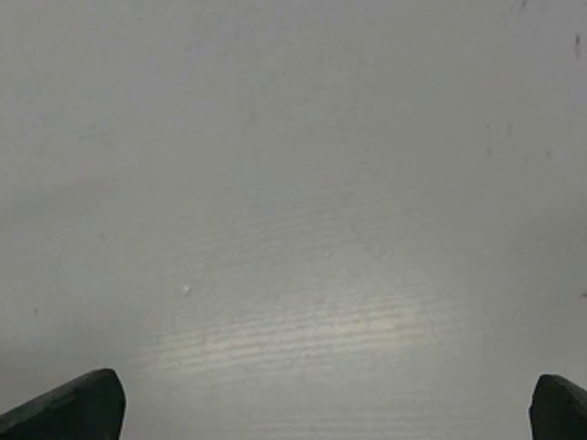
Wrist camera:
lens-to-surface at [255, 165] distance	0.404 m
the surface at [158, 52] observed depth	0.450 m
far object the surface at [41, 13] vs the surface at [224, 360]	The surface at [41, 13]
